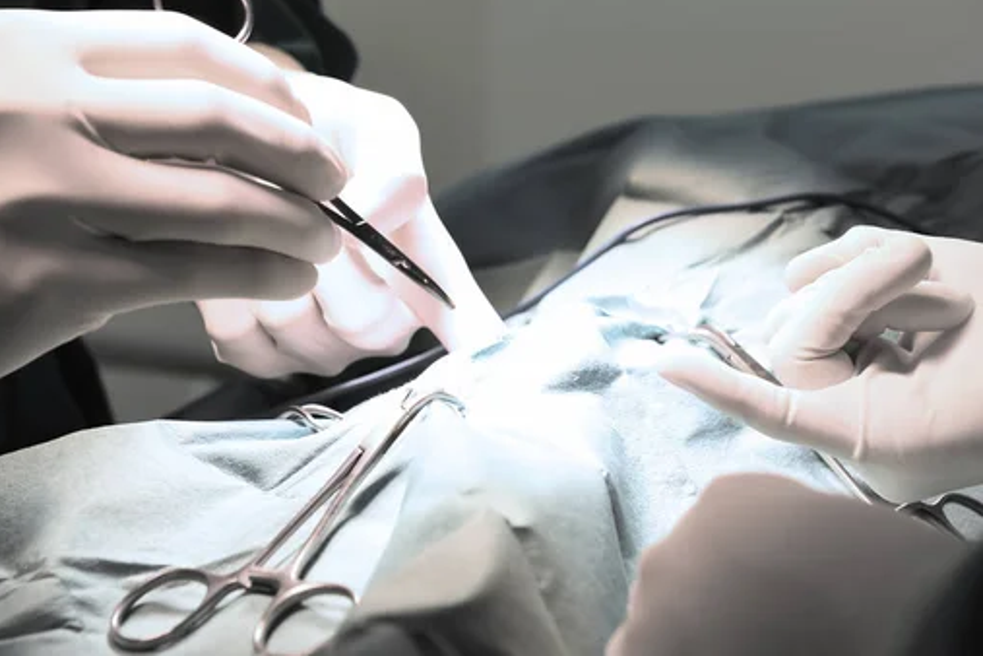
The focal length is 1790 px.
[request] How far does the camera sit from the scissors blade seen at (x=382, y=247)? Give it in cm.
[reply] 53.1 cm.
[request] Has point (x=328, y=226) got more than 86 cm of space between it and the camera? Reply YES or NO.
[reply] NO.
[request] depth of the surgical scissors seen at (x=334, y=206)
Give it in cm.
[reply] 51.9 cm.
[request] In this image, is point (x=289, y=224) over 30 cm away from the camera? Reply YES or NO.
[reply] YES.
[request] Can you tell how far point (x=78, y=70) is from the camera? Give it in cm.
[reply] 48.1 cm.
